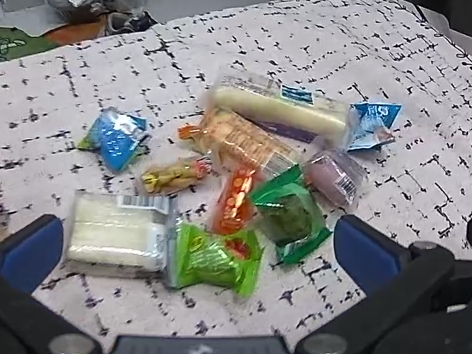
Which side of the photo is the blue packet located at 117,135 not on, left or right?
right

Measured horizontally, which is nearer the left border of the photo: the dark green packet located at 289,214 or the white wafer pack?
the white wafer pack

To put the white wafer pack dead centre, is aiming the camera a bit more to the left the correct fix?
yes

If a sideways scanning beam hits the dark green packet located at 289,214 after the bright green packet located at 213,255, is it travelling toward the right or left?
right

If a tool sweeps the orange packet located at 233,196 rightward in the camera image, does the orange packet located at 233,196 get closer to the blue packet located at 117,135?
no

